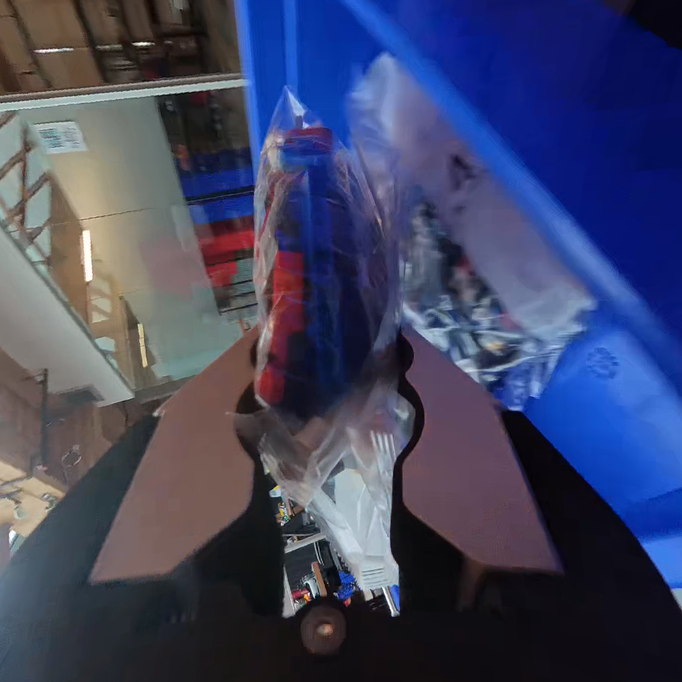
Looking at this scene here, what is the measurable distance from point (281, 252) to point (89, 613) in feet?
0.267

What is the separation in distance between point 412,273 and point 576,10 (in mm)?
122

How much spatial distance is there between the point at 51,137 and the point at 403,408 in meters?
4.279

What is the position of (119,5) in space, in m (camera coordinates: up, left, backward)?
(3.149, 2.105, -4.101)

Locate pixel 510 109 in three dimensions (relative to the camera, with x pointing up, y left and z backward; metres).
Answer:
(0.040, -0.030, -0.073)

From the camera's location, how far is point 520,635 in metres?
0.049

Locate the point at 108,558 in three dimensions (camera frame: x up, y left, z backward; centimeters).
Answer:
(-3.5, 3.7, -6.2)

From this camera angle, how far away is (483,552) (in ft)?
0.205

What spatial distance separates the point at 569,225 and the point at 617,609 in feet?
0.178

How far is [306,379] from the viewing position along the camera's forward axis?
95mm

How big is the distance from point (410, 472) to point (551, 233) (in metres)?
0.048

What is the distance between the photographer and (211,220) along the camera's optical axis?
14.411 ft

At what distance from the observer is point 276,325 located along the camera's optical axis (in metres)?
0.097

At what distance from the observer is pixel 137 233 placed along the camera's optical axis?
13.779ft

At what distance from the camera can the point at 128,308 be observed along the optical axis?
15.970 feet

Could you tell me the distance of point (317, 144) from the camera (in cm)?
12.7

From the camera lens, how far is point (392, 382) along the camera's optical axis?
0.120 metres
